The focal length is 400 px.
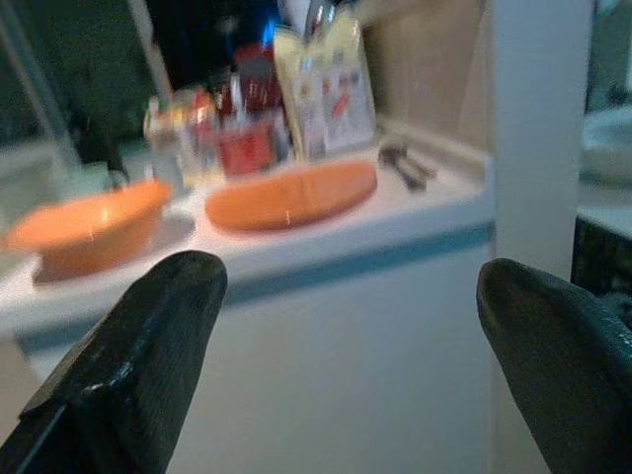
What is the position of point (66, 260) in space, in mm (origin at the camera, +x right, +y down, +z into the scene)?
(-260, 23, 409)

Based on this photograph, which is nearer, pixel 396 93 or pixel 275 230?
pixel 275 230

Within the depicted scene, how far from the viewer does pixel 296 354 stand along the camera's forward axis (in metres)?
0.48

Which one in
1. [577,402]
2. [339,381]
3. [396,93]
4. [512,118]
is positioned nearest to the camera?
[577,402]

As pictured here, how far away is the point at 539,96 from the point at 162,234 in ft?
1.50

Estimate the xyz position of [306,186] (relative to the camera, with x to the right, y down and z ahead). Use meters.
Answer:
(-0.019, -0.070, 0.548)

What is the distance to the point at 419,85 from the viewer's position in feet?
1.84

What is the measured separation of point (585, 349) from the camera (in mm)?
64

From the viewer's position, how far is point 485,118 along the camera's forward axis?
41.0 cm

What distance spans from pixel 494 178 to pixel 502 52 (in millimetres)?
124

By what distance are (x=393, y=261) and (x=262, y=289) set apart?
15.1 cm

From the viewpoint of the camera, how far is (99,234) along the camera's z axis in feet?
1.30

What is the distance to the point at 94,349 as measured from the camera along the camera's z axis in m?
0.06

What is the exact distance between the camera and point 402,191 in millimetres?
487

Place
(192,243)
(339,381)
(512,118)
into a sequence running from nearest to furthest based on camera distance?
(512,118) < (192,243) < (339,381)

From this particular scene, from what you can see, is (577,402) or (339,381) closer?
(577,402)

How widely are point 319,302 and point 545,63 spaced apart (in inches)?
13.30

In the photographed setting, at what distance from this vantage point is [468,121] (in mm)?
448

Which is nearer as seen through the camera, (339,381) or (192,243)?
(192,243)

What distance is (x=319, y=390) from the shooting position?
0.51 meters

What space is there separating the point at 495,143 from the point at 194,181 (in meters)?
0.55

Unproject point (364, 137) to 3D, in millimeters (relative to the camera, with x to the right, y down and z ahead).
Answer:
(80, -180, 728)

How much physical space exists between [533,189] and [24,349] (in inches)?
22.87
